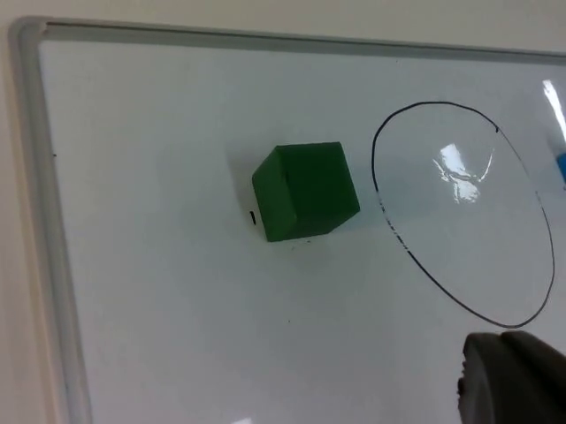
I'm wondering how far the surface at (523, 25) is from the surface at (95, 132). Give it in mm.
477

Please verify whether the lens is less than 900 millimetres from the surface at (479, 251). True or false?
true

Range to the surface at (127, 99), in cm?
37.5

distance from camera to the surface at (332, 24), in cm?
48.0

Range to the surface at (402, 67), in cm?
49.3

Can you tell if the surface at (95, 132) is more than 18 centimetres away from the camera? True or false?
true

